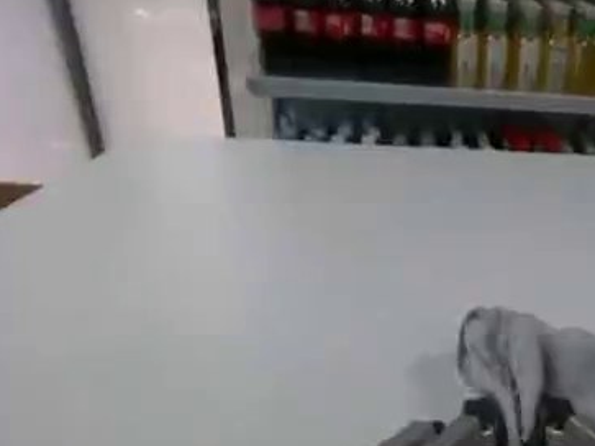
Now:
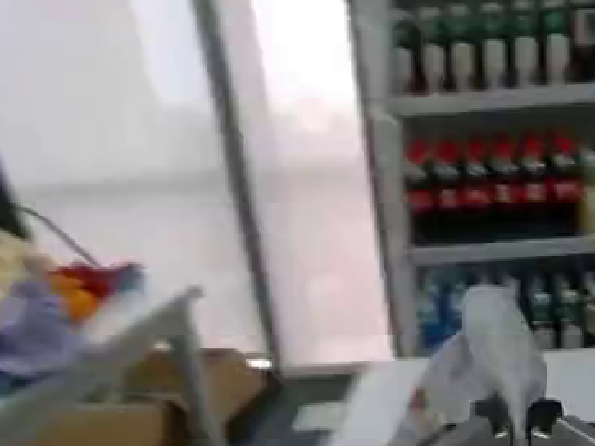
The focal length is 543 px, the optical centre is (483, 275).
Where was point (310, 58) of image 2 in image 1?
out of view
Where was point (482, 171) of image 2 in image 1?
out of view
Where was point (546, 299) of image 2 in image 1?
hidden
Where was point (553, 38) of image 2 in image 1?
out of view
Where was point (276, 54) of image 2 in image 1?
out of view
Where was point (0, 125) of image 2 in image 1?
out of view
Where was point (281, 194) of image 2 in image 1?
[112, 4]
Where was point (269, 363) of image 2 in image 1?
hidden
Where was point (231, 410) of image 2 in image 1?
hidden
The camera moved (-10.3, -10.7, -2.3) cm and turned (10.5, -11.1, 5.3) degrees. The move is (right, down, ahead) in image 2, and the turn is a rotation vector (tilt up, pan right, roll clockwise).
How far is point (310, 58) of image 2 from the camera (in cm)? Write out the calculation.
Same point in image 1: out of view, so can't triangulate
Depth ≈ 181.3 cm
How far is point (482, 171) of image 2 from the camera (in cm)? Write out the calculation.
Same point in image 1: out of view, so can't triangulate
Depth ≈ 131.0 cm
